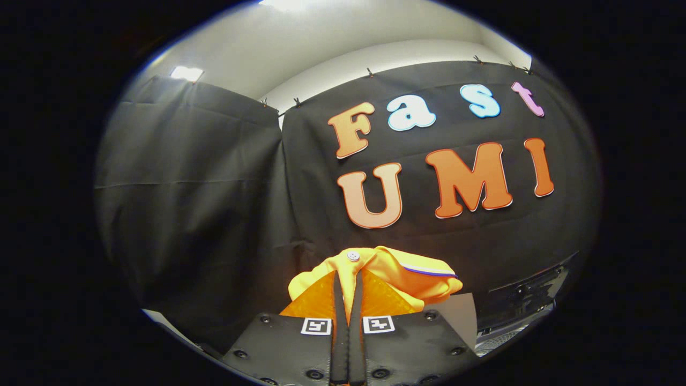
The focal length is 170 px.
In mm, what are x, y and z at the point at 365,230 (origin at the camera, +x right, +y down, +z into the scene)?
(82, 186, 800)

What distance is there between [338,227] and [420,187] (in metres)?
0.452

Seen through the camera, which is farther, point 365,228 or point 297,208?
point 297,208

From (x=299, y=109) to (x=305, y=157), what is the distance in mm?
457

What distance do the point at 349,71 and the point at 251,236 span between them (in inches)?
52.84

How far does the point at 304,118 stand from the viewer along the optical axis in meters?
0.994

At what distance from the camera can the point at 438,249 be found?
0.645 meters

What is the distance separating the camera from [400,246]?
722 mm

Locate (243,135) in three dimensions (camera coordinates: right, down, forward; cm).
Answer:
(-51.4, -34.2, 68.6)

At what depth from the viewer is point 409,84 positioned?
719mm

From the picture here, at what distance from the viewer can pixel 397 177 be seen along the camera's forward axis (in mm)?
741

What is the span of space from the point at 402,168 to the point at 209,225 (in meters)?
0.844

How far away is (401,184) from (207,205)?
0.806 m

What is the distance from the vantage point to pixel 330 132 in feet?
2.980

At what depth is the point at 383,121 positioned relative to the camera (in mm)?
782

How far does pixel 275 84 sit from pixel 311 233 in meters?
1.840

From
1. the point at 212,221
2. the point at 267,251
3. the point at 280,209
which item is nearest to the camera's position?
the point at 212,221

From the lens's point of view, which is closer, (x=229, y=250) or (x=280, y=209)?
(x=229, y=250)

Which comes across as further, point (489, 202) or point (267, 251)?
point (267, 251)

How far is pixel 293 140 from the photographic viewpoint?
96.6cm

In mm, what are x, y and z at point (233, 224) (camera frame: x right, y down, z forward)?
(-468, 133, 583)

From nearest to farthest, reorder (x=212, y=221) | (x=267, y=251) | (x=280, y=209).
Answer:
(x=212, y=221) < (x=267, y=251) < (x=280, y=209)

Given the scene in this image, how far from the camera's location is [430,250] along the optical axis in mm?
661
